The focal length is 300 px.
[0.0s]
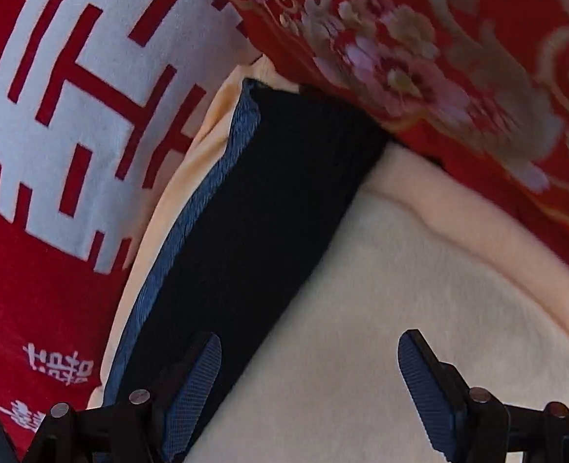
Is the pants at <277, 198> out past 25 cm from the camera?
no
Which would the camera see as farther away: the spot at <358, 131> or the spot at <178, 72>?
the spot at <178, 72>
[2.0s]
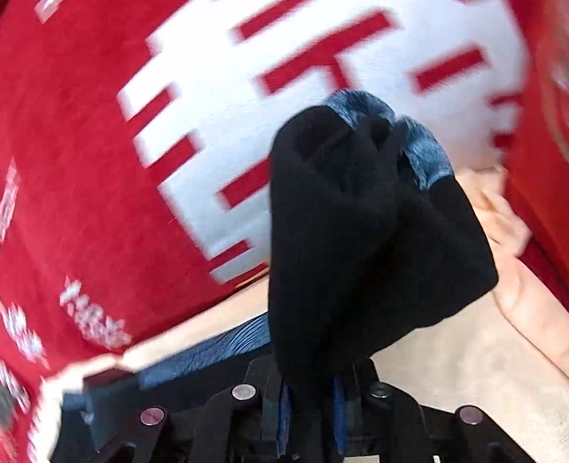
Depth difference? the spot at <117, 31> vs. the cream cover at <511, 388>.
approximately 6.1 cm
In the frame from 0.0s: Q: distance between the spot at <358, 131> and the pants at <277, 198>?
approximately 6.2 cm
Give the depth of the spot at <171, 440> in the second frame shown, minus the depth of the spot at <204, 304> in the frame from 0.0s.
-15.2 cm
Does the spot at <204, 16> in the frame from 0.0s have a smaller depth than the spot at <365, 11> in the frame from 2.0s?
no
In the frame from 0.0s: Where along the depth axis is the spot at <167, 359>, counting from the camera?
approximately 24.7 cm
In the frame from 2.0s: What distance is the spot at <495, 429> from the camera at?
approximately 4.8 cm
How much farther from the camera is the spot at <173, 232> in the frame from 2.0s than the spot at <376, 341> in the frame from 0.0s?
12.2 cm
